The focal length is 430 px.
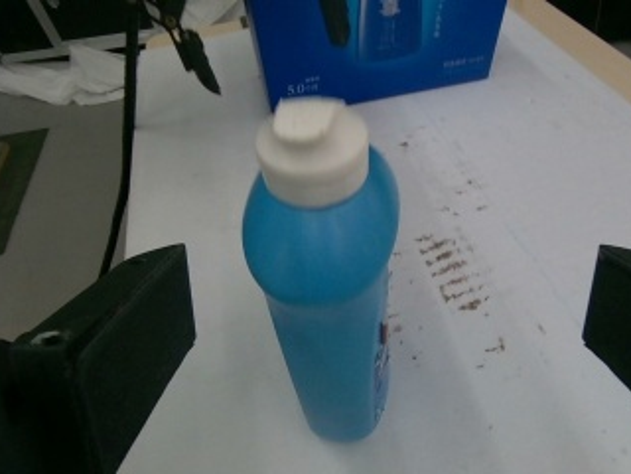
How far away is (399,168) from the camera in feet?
1.267

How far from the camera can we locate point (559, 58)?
0.483 m

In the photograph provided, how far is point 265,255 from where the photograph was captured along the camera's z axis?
13.4 centimetres

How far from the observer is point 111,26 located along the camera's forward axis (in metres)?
1.728

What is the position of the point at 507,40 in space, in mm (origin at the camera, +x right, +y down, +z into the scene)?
(242, -247, 520)

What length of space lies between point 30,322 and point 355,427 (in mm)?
1172

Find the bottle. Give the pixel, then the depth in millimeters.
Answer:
[326,287], 133 millimeters

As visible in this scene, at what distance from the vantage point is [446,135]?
1.350ft

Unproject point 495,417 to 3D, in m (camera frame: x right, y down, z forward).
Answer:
(0.106, 0.106, 0.243)

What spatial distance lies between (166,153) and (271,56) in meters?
0.139

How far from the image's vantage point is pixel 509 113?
42.5 centimetres

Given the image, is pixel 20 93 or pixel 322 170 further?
pixel 20 93

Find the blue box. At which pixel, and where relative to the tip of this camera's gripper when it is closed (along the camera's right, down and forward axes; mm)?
[379, 46], offset (46, -193, 304)

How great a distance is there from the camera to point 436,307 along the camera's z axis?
294 mm

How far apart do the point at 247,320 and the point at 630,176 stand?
34.4 cm

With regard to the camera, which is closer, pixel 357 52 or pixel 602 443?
pixel 602 443

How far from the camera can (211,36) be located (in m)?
0.590

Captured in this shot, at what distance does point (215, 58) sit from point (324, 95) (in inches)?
7.55

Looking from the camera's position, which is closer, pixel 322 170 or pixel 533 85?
pixel 322 170
